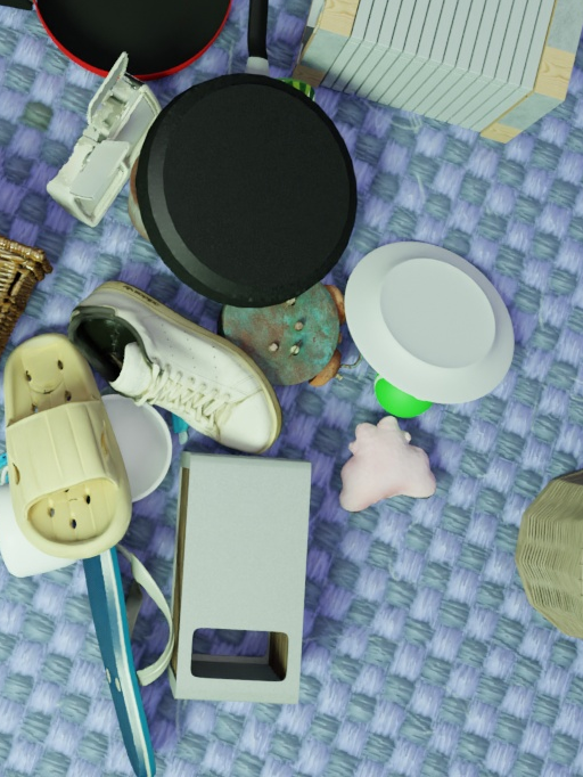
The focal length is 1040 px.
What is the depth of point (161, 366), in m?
0.976
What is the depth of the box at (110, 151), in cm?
101.3
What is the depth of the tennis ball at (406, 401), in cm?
107.9
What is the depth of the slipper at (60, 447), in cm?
98.5
